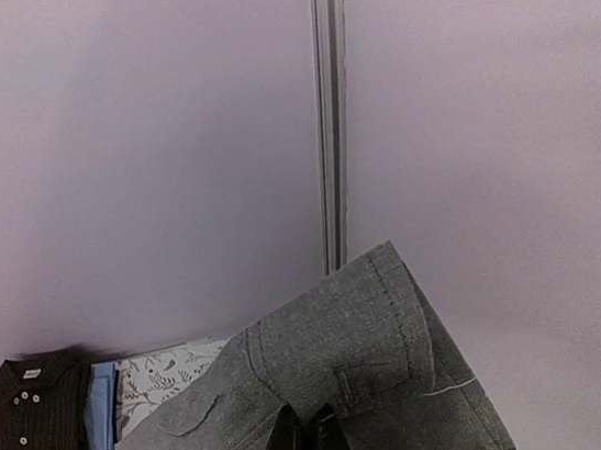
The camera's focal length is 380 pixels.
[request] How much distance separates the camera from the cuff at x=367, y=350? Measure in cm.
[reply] 9.7 centimetres
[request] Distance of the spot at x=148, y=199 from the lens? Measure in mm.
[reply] 477 millimetres
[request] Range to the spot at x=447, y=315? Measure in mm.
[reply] 318 millimetres
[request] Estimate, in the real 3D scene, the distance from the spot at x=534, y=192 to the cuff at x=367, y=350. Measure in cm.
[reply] 15.8 centimetres
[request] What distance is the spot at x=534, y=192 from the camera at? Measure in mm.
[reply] 188 millimetres
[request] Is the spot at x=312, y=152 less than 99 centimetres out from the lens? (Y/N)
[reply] Y
